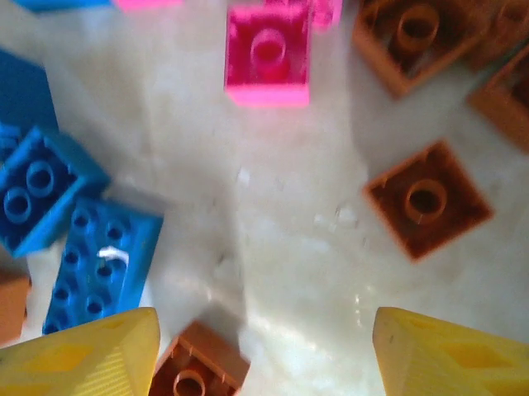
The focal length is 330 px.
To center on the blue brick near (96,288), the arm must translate left.
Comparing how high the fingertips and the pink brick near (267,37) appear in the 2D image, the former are lower.
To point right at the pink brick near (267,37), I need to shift 1 millimeter to the right and 75 millimeters up.
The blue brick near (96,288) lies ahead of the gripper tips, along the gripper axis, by 37 millimeters.
